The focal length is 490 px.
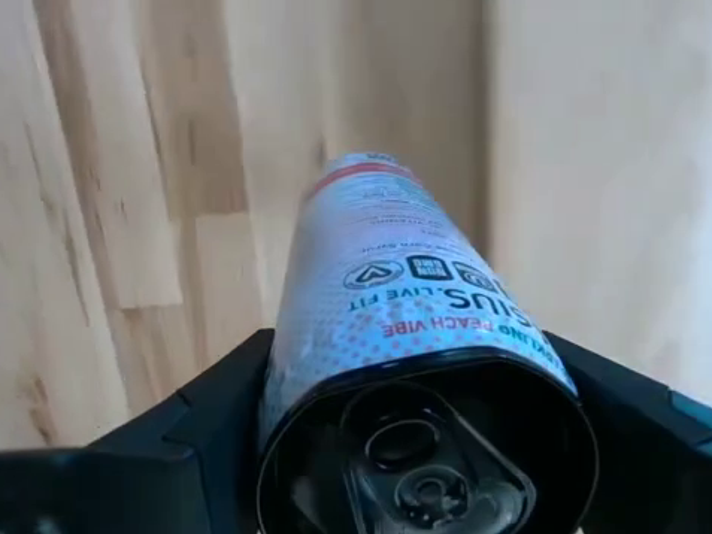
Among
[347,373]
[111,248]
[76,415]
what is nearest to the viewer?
[347,373]

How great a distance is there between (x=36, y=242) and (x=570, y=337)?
286 mm

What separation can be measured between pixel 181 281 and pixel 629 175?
236 millimetres

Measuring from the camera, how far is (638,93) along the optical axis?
0.692 ft

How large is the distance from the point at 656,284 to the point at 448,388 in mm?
212

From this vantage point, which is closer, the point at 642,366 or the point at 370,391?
the point at 370,391

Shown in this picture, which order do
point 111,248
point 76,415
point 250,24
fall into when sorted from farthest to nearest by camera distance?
point 76,415 → point 111,248 → point 250,24

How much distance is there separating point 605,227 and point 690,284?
0.057 metres

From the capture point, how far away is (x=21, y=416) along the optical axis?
29.2cm

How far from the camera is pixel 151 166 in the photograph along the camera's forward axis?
0.255 meters

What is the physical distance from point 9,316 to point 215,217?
0.130 m

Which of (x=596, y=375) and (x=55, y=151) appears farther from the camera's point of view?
(x=55, y=151)

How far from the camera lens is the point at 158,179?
0.844 ft

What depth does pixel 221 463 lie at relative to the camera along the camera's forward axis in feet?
0.225

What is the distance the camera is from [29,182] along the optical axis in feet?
0.836

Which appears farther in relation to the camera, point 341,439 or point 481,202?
point 481,202

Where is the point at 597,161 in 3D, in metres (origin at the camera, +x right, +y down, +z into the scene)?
(0.111, -0.048, 0.218)

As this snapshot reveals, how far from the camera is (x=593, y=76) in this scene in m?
0.209

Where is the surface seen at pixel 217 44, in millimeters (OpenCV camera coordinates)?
(-68, -110, 240)

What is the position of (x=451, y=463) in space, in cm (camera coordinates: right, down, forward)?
(1.5, 3.0, 7.4)

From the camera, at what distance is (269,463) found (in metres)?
0.071

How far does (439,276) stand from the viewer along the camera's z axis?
8.7cm

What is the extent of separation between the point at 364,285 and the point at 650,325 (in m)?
0.218
